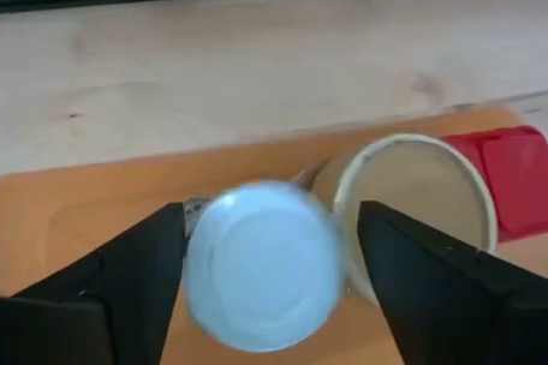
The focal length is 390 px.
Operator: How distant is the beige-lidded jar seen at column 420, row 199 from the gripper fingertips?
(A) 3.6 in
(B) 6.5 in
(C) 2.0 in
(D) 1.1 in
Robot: C
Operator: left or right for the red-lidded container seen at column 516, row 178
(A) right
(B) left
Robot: A
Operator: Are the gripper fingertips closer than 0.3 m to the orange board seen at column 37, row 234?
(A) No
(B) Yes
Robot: B
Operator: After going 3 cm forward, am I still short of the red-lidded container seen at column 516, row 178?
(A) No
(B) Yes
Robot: B
